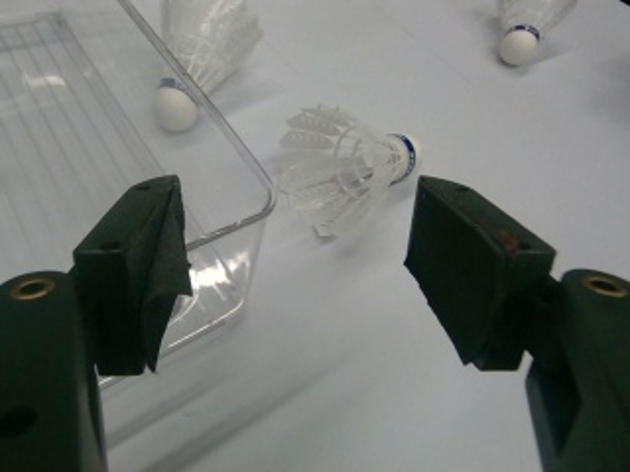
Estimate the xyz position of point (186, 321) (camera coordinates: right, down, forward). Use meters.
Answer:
(-0.056, 0.037, 0.182)

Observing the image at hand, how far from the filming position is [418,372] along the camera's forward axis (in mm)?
196

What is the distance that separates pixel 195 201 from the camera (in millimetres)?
219

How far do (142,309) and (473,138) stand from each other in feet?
0.885

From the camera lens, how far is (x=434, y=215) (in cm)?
10.1

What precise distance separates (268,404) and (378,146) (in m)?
0.124

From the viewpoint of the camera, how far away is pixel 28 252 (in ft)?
0.596

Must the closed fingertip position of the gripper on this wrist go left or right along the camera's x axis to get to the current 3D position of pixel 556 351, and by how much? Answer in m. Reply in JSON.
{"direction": "right", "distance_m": 0.045}

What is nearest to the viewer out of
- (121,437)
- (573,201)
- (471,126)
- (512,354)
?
(512,354)

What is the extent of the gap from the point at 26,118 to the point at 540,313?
0.257 meters

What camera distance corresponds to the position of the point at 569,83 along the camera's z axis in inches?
14.32

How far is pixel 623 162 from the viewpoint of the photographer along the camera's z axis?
318 millimetres

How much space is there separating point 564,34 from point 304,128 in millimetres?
335

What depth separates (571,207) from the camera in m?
0.279

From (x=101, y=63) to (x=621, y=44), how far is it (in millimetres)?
459

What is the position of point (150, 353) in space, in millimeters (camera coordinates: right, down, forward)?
(-32, 23, 82)

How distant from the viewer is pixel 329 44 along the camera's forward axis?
1.065ft

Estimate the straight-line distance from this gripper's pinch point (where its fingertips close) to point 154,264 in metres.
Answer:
0.037

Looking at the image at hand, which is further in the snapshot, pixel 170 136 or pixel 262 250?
pixel 170 136

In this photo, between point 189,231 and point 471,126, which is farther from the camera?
point 471,126

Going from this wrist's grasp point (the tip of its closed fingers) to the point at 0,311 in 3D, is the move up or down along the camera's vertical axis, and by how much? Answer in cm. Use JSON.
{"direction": "down", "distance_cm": 1.7}

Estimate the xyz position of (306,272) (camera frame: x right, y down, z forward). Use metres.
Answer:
(-0.005, 0.018, 0.211)

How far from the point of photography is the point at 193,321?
0.601 feet

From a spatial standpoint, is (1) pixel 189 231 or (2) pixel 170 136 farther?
(2) pixel 170 136

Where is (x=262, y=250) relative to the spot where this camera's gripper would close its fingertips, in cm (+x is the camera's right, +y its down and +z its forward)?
(-2.2, 1.2, 10.5)

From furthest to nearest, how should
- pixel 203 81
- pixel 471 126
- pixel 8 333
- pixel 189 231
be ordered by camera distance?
pixel 471 126, pixel 203 81, pixel 189 231, pixel 8 333

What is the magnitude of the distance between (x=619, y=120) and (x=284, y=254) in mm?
298
